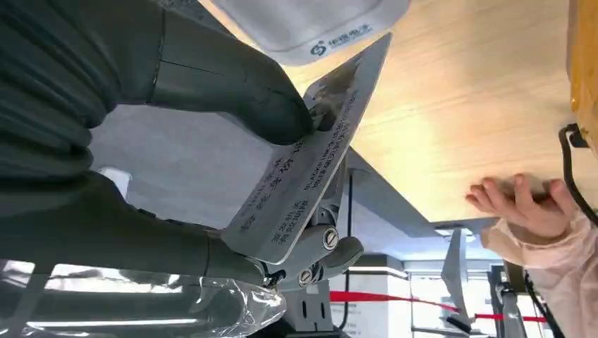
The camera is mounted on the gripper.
Q: Compared with the spot at (319, 34), is the spot at (489, 31) farther from the camera? Yes or no?
A: yes
Q: Okay, how far behind the spot at (517, 84) does the spot at (481, 182) sit (inches)?
A: about 6.5 inches
Q: the spot at (539, 40) vs the spot at (548, 194), which is further away
A: the spot at (548, 194)
Q: Quick one: depth of the spot at (519, 85) (inches)?
A: about 9.1 inches
